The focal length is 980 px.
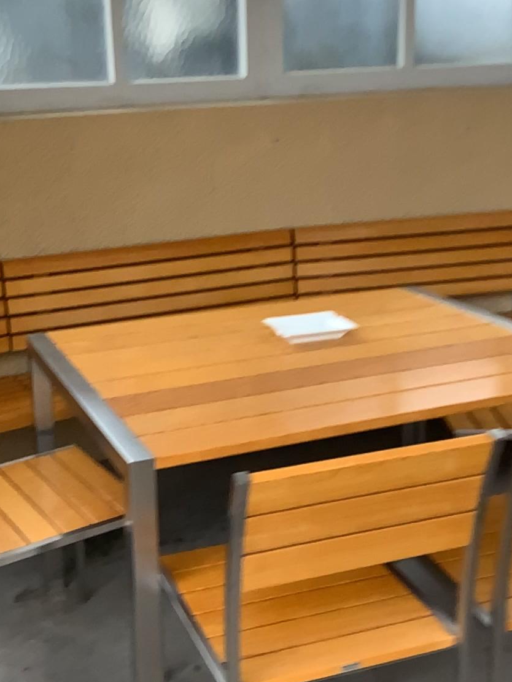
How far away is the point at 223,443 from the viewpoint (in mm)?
1788

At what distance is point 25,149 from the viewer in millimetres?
3136

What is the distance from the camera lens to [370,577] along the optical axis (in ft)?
6.19

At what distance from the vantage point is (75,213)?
129 inches

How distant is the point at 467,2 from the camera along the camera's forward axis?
376 cm

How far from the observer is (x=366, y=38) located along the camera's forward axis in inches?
145

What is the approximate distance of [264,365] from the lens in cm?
221

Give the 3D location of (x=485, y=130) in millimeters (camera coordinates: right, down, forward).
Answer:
(868, -797, 3747)

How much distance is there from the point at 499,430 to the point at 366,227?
2.00 m

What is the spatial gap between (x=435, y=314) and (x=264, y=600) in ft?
3.52

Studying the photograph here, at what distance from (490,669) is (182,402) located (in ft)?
2.53

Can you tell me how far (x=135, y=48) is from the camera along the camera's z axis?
3423 millimetres

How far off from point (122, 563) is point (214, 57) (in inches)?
72.6

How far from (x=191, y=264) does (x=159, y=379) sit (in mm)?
1368

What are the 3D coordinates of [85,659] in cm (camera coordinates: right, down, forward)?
(-41, 77, 236)

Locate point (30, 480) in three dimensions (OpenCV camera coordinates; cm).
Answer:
(-54, 34, 233)

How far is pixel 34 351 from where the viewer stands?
224 cm
